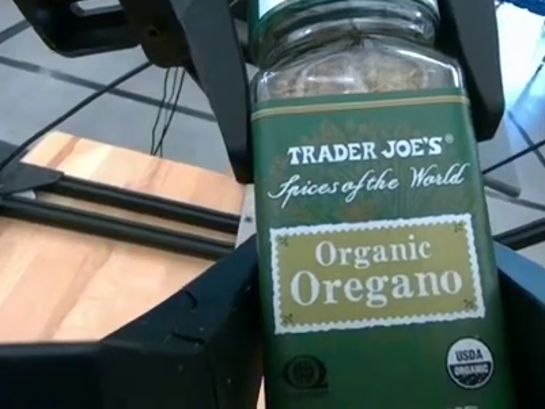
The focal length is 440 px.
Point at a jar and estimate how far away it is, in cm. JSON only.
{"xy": [377, 265], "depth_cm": 7.4}
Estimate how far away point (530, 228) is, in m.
0.544
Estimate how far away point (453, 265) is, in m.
0.075
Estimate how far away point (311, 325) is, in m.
0.073
